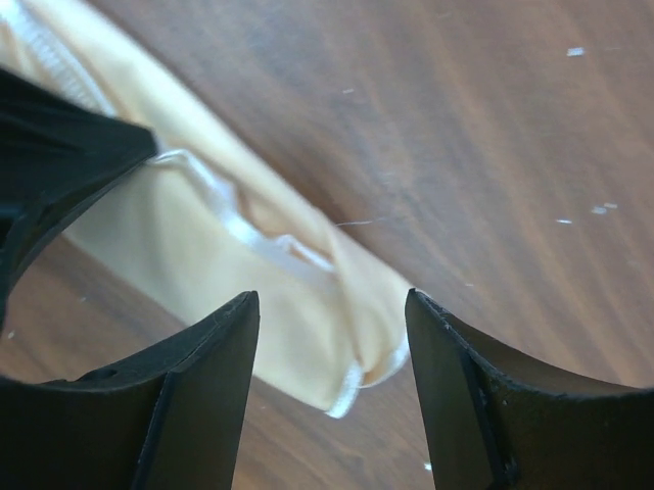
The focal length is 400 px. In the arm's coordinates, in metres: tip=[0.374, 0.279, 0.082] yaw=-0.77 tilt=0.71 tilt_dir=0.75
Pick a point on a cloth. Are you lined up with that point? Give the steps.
Cloth: at (205, 227)
Spot straight below the gripper: (327, 264)
Error right in the picture ~ -0.061 m
Error up in the picture ~ 0.020 m
Picture right, in the arm's axes = (cos(yaw), sin(yaw)) = (cos(-0.77), sin(-0.77)) = (0.718, -0.696)
Picture up, in the arm's axes = (-sin(yaw), cos(yaw)) = (0.696, 0.718)
Move = error right * picture right + error up * picture up = -0.061 * (0.718, -0.696) + 0.020 * (0.696, 0.718) = (-0.030, 0.057) m
New position = tip + move = (0.374, 0.279) + (-0.030, 0.057) = (0.344, 0.336) m
Distance to move = sqrt((-0.030)**2 + 0.057**2) = 0.064 m
Lined up (within 0.02 m)? 0.064 >= 0.02, so no
